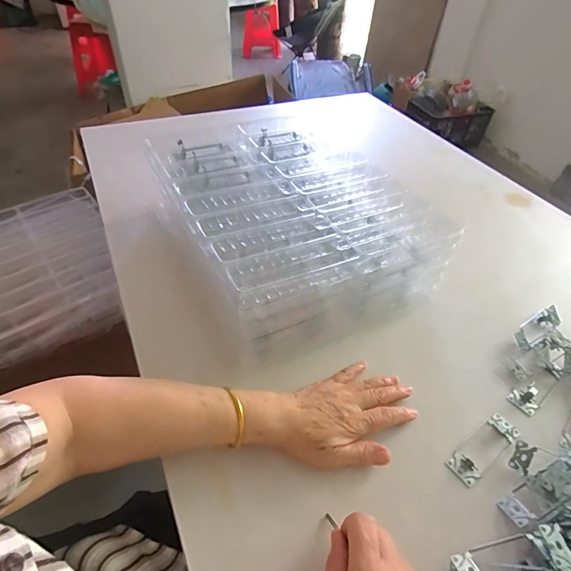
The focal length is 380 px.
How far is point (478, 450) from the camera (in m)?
0.45
